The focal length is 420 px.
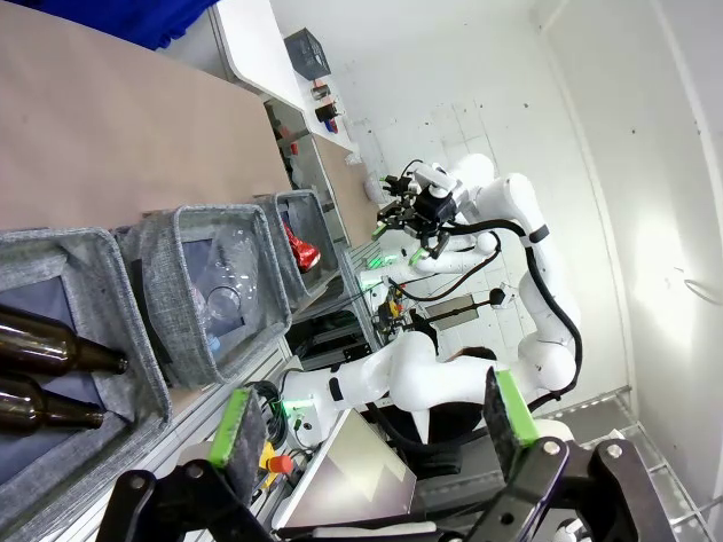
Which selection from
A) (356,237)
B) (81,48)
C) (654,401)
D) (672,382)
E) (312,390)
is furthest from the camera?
(654,401)

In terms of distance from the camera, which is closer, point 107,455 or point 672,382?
point 107,455

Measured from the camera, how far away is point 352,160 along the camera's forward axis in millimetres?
2411

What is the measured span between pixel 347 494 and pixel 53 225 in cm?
95.6

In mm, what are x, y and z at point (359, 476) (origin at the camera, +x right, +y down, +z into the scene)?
(-7, 595, 1101)

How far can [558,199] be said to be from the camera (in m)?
3.241

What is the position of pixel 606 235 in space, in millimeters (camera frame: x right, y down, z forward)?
(2141, -319, 3173)

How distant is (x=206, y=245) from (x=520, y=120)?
322.1 cm

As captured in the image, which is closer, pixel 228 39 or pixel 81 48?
pixel 81 48

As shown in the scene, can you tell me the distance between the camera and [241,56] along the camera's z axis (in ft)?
3.564

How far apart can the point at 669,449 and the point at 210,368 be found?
393.2 centimetres

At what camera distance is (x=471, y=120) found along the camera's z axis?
326.4 centimetres

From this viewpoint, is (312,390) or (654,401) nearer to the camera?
(312,390)

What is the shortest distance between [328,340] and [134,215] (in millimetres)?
1990

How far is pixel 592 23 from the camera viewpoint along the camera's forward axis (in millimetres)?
2036

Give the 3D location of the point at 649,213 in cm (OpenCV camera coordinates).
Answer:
(196.4, -40.2, 233.3)

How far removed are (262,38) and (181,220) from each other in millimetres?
1126

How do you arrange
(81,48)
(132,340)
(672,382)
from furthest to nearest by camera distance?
(672,382) > (81,48) > (132,340)

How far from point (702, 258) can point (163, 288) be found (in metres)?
2.544

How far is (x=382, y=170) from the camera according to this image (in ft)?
11.536

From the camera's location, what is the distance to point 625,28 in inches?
67.13

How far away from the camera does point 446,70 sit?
321.2 centimetres

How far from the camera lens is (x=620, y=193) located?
270.9cm
